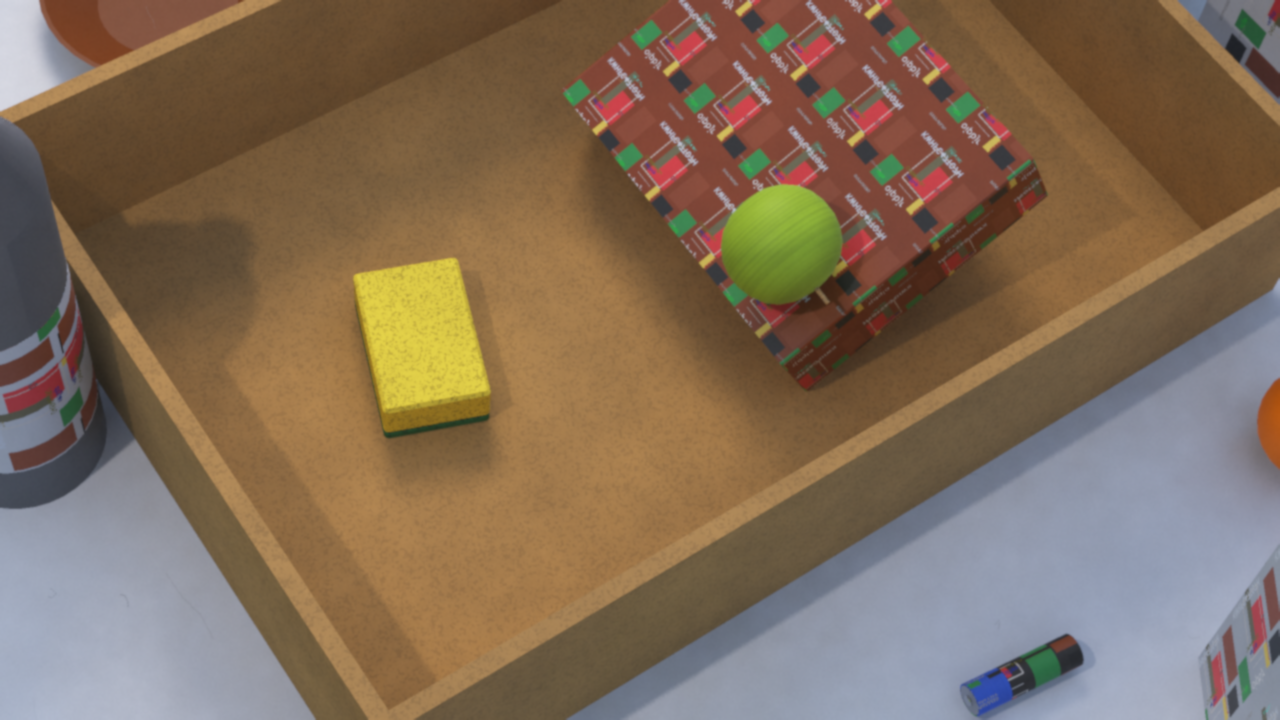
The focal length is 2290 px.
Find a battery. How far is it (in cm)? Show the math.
Location: (1021, 674)
Edges: (964, 702), (1079, 646)
Apparent size = sqrt((1079 - 964)**2 + (702 - 646)**2) = 128 px
True size ~ 6.8 cm
Depth = focal length * true size / apparent size = 2290 * 6.8 / 128 = 121.7 cm
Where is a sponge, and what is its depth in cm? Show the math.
Location: (421, 348)
Edges: (404, 266), (440, 428)
Apparent size = sqrt((440 - 404)**2 + (428 - 266)**2) = 166 px
True size ~ 9.4 cm
Depth = focal length * true size / apparent size = 2290 * 9.4 / 166 = 129.7 cm
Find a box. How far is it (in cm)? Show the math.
Location: (821, 131)
Edges: (682, 241), (927, 42)
Apparent size = sqrt((927 - 682)**2 + (241 - 42)**2) = 316 px
True size ~ 17.1 cm
Depth = focal length * true size / apparent size = 2290 * 17.1 / 316 = 123.9 cm
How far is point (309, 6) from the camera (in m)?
1.256
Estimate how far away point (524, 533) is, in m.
1.215
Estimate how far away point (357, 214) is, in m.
1.311
